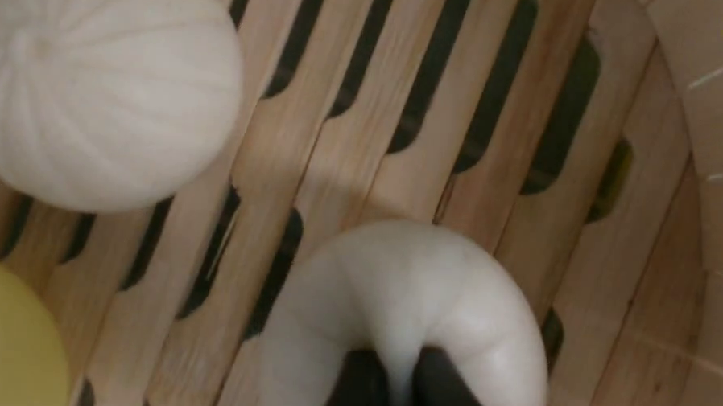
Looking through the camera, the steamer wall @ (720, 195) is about 6 inches away.
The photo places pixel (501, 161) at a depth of 6 inches.
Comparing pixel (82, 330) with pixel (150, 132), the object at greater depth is pixel (82, 330).
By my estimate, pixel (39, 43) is 5 inches from the camera.
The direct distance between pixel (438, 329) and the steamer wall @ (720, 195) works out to 3 inches.
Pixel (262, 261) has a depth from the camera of 6 inches.
